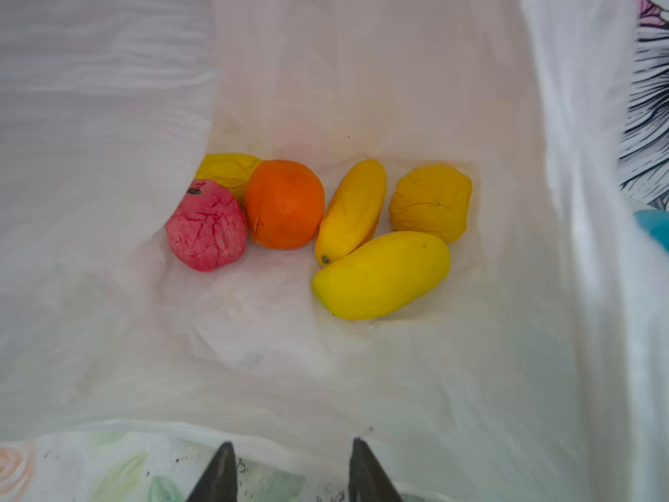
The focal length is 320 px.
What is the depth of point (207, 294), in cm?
27.1
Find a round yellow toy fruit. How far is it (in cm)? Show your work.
Location: (431, 197)
Edge pixels: (395, 191), (467, 208)
Apparent size = sqrt((467 - 395)^2 + (208 - 191)^2) = 74 px
Actual size: about 6.2 cm
Depth = focal length * actual size / apparent size = 320 * 6.2 / 74 = 26.8 cm
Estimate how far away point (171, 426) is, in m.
0.210
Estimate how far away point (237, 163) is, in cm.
29.8
